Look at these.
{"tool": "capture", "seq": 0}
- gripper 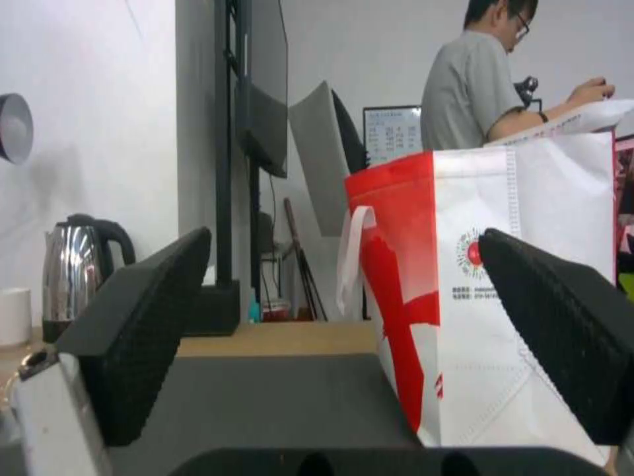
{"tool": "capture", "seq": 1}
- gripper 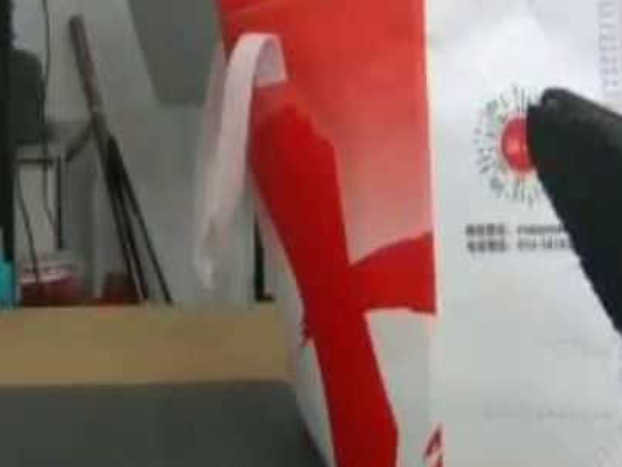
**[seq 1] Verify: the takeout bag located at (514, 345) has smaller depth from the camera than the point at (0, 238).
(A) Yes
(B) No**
(A)

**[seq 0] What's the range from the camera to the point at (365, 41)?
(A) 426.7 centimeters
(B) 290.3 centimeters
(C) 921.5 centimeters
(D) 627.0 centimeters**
(B)

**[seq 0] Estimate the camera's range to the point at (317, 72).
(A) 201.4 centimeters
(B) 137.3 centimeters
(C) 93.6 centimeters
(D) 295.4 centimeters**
(D)

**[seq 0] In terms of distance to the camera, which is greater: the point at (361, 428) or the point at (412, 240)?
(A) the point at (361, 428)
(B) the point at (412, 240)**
(A)

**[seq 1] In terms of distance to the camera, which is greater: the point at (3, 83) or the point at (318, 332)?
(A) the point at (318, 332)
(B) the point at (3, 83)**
(B)

